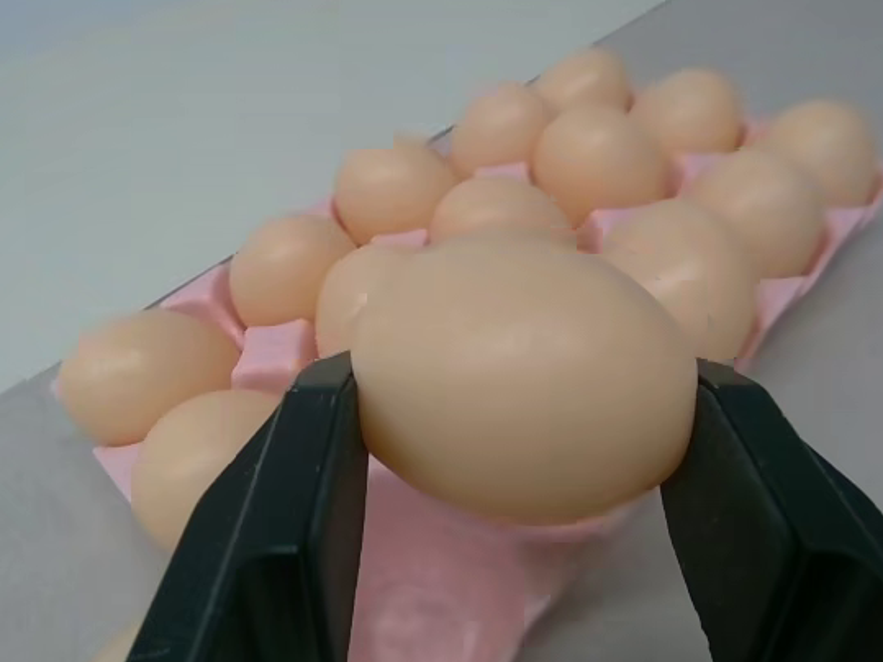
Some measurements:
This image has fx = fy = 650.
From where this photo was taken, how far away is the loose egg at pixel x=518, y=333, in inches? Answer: Estimated at 3.1 inches.
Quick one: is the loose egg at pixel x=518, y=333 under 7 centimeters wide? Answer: Yes.
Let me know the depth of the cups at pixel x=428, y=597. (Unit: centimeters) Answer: About 13.2 centimeters.
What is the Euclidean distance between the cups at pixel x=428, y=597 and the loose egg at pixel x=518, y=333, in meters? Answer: approx 0.078 meters
